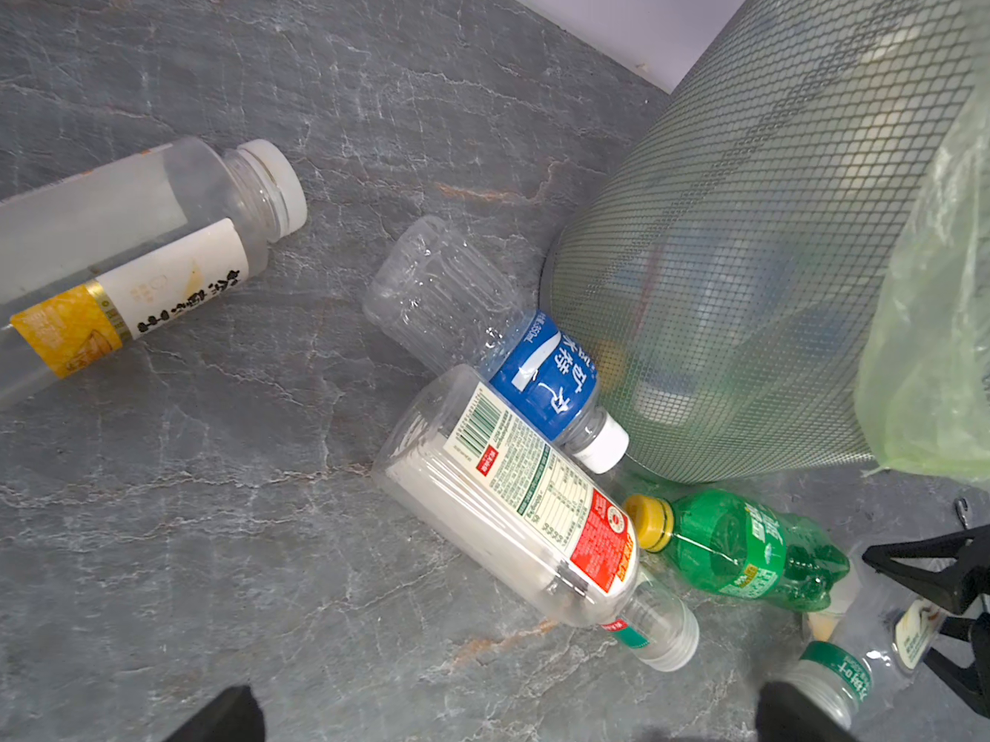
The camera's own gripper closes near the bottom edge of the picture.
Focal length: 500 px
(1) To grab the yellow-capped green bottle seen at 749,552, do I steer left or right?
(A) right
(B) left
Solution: (A)
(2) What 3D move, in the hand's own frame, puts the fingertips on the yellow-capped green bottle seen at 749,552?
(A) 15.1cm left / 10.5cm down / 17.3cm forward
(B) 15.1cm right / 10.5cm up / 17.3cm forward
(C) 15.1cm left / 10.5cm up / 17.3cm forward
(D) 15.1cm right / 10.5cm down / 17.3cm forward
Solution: (D)
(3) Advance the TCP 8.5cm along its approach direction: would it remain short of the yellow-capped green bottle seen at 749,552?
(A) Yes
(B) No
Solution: (A)
